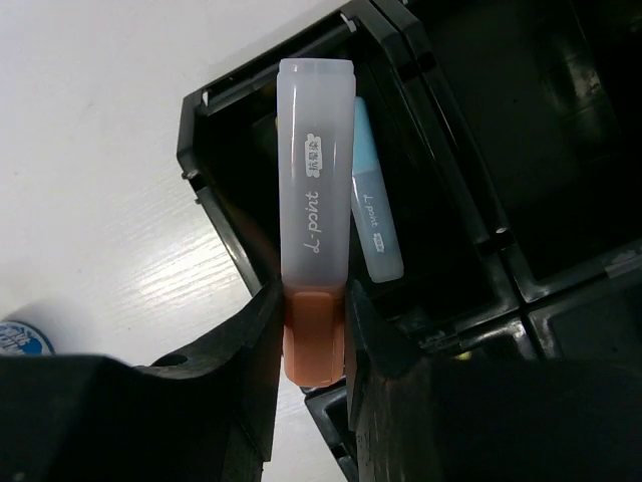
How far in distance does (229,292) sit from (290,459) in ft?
0.462

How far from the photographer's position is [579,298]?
18.4 centimetres

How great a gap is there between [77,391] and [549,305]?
0.650 ft

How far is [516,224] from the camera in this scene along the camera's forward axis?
0.256 meters

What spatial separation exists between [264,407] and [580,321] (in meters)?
0.167

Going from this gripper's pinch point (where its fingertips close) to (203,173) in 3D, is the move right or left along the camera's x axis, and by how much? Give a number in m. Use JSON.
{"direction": "left", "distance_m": 0.057}

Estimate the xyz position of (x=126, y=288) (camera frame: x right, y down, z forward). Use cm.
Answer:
(-15.2, 3.8, 29.2)

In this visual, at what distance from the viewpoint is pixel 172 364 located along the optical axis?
7.2cm

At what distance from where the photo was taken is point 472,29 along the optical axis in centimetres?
23.9

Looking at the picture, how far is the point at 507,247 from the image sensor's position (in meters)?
0.184

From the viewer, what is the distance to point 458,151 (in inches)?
7.01

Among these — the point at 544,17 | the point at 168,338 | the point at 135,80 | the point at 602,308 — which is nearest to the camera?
the point at 602,308

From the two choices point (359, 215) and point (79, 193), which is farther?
point (79, 193)

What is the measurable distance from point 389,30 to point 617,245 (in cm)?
14.5

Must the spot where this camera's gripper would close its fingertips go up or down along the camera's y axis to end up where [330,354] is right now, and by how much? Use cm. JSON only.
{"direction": "down", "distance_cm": 2.4}

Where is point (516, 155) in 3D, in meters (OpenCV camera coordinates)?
(0.118, -0.053, 0.249)

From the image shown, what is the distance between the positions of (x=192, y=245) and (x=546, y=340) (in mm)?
228

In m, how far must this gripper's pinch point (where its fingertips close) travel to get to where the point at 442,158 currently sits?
0.085

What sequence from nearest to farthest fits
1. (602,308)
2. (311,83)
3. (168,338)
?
(311,83), (602,308), (168,338)

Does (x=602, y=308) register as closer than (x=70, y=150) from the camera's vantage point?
Yes

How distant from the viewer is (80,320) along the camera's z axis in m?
0.301

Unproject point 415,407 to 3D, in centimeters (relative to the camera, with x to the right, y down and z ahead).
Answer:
(0.9, 1.7, 3.9)

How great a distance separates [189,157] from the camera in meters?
0.193

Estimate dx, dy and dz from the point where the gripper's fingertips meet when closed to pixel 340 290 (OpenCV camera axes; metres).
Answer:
(0.010, -0.001, -0.012)

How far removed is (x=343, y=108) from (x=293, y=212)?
0.035 meters

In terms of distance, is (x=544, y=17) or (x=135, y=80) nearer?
(x=544, y=17)

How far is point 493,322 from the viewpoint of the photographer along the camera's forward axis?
0.190 meters
